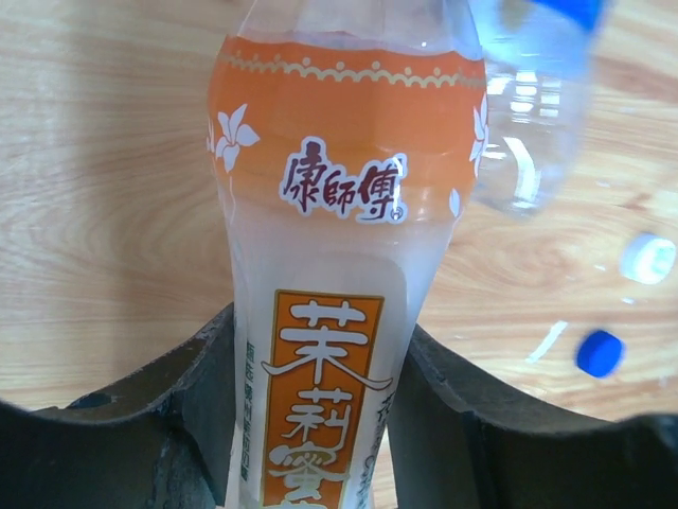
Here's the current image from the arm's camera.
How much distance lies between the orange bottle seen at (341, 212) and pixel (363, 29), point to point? 32 mm.
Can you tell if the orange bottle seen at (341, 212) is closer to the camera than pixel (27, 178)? Yes.
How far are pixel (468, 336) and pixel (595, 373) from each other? 112 mm.
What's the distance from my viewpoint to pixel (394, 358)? 100 mm.
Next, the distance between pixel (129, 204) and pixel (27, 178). 32 mm.
